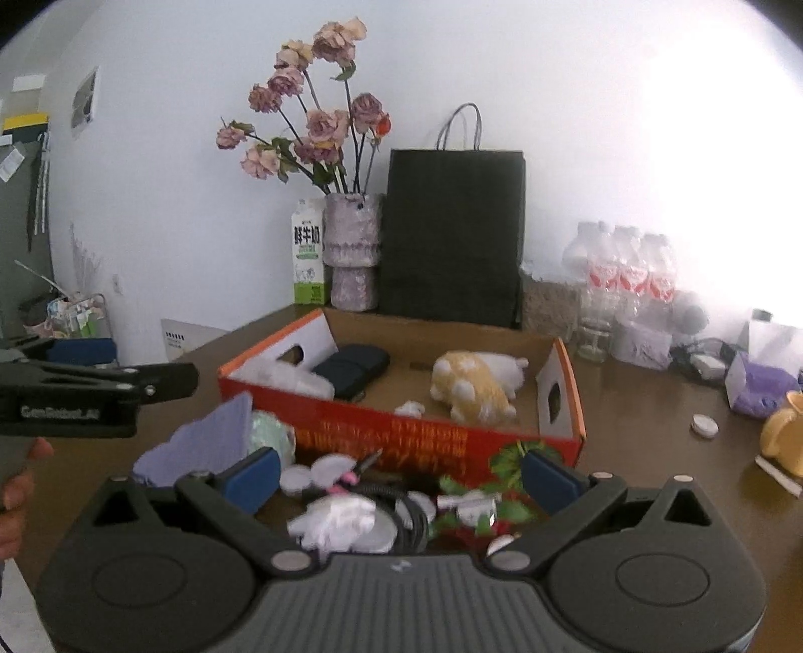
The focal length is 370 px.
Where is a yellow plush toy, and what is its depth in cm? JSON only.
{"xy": [464, 382], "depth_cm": 36.6}
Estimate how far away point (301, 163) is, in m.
0.70
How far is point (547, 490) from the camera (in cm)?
10.4
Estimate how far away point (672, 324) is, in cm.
56.9
